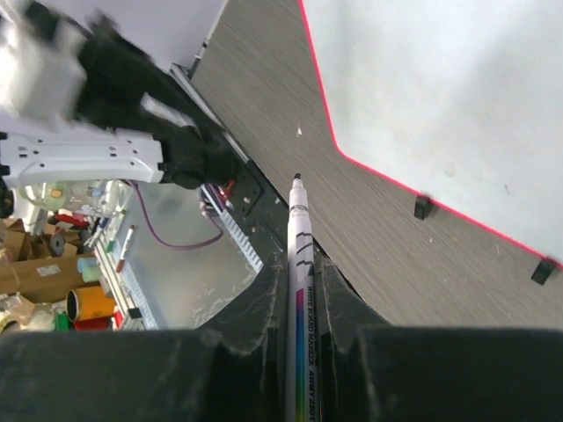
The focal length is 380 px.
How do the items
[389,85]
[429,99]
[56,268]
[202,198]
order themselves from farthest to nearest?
[56,268] > [202,198] > [389,85] > [429,99]

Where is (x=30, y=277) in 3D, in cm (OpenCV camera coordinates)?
(-174.1, 46.3, 276.4)

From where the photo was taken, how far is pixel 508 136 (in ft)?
0.96

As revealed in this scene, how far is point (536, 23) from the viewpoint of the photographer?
0.731 feet

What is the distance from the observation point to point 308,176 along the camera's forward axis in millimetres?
592

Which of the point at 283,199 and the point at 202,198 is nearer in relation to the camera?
the point at 283,199

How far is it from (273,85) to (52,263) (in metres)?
2.89

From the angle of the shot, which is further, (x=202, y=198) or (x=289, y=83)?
(x=202, y=198)

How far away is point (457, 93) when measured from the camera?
11.93 inches

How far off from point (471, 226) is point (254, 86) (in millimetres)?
439

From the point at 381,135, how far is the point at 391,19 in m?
0.14

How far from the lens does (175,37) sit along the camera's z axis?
0.82 metres

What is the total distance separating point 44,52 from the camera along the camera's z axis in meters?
0.21

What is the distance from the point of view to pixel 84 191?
3.087 feet

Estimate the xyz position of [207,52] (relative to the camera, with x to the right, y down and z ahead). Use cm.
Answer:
(-14.7, -31.7, 77.6)

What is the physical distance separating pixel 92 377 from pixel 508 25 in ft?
0.97

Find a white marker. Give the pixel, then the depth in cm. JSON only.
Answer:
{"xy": [300, 256], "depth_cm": 13.5}

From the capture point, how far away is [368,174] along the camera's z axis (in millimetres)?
518
